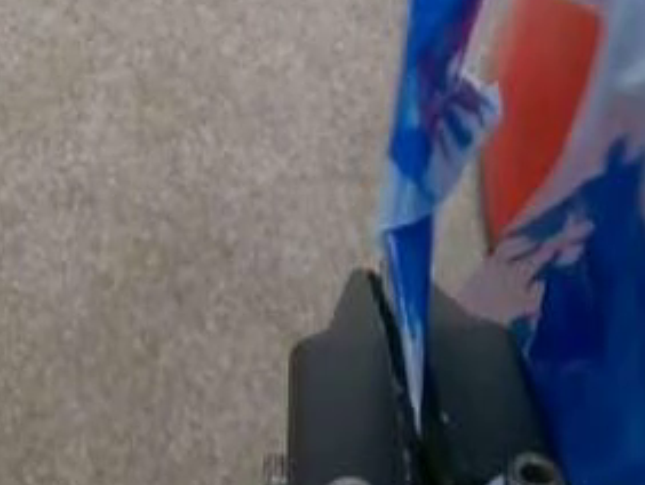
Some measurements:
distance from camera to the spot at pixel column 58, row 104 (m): 0.39
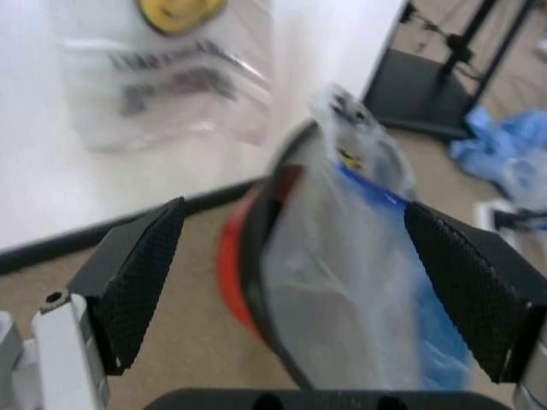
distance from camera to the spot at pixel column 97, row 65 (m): 0.36
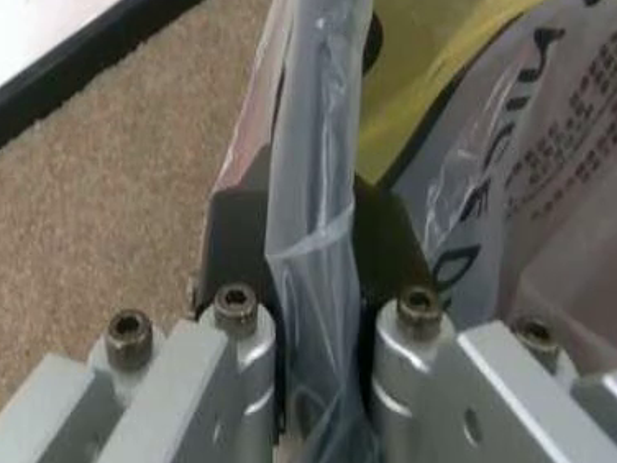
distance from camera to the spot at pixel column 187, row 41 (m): 0.48
